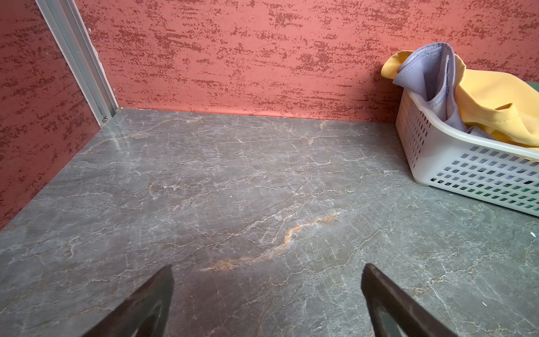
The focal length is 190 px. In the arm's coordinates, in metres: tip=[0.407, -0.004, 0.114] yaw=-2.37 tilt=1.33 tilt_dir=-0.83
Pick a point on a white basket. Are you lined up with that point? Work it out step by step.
White basket: pixel (487, 170)
Where the gripper would land if lowered vertically: (253, 331)
Error right in the image ≈ 0.301 m
Error up in the image ≈ 0.146 m
Image right, in the arm's axes = (cos(yaw), sin(yaw)) = (cos(-2.37), sin(-2.37)) = (-0.717, -0.697)
Image up, in the arm's axes = (-sin(yaw), cos(yaw)) = (0.697, -0.717)
Move = error right * image right + error up * image up = 0.301 * (-0.717, -0.697) + 0.146 * (0.697, -0.717) = (-0.114, -0.314) m
Target = tip + move = (0.407, -0.004) + (-0.114, -0.314) = (0.293, -0.318) m
Length of the move = sqrt((-0.114)^2 + (-0.314)^2) = 0.334 m
Lined up (within 0.02 m)? 0.334 >= 0.02, so no
